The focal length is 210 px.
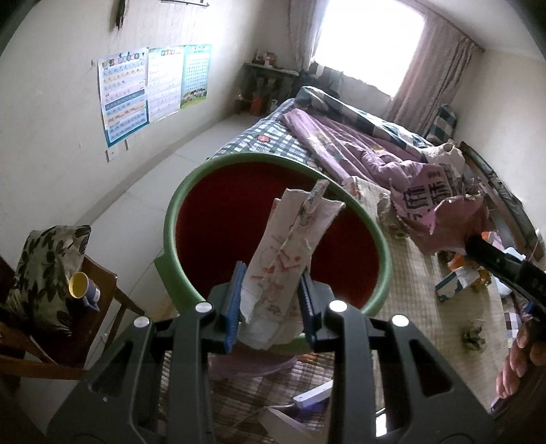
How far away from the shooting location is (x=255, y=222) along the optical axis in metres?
0.328

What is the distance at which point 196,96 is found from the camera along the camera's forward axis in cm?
162.4

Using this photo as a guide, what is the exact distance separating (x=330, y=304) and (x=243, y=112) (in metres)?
2.930

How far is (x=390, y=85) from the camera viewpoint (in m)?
2.052

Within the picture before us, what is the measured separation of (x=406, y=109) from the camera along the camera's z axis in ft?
6.860

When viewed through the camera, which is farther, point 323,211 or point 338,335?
point 323,211

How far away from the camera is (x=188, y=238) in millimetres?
223

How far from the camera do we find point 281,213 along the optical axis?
0.118m

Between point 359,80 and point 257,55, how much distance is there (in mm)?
1393

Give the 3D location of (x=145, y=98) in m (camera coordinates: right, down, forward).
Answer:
(-0.860, -0.788, 1.084)

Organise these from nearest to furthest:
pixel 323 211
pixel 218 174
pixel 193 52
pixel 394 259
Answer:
pixel 323 211 → pixel 218 174 → pixel 394 259 → pixel 193 52

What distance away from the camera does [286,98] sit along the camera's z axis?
8.237 feet

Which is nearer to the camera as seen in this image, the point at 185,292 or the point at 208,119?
the point at 185,292

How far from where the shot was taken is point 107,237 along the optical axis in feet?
3.288

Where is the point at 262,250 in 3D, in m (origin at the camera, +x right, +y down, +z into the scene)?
(-0.005, 0.019, 0.109)

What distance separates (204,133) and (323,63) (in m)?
1.787

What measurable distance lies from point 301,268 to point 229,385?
0.535 meters

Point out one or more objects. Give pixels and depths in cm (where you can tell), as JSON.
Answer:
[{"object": "white power strip", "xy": [312, 398]}, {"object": "green bin", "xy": [170, 218], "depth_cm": 17.4}, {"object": "wooden chair", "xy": [101, 277], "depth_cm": 48.2}, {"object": "crumpled white paper wrapper", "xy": [289, 253], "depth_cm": 10.4}]
